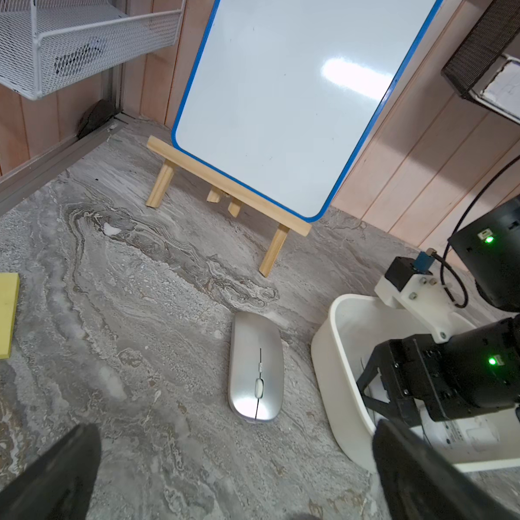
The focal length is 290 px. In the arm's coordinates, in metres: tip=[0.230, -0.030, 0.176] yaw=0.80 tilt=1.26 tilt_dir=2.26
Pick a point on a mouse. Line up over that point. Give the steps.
Mouse: pixel (257, 360)
Spot straight below the gripper: (159, 505)
Error right in the picture ≈ 0.071 m
Error up in the picture ≈ 0.105 m
Picture right, in the arm's axes = (cos(yaw), sin(yaw)) = (cos(0.80), sin(0.80)) = (0.697, 0.717)
Picture up, in the arm's axes = (-sin(yaw), cos(yaw)) = (-0.717, 0.697)
Move = error right × picture right + error up × picture up = 0.071 × (0.697, 0.717) + 0.105 × (-0.717, 0.697) = (-0.026, 0.124) m
Target = tip + move = (0.230, -0.030) + (-0.026, 0.124) = (0.204, 0.094) m
Length of the move = √((-0.026)² + 0.124²) = 0.127 m
Lined up to begin with (within 0.02 m)? 0.127 ≥ 0.02, so no
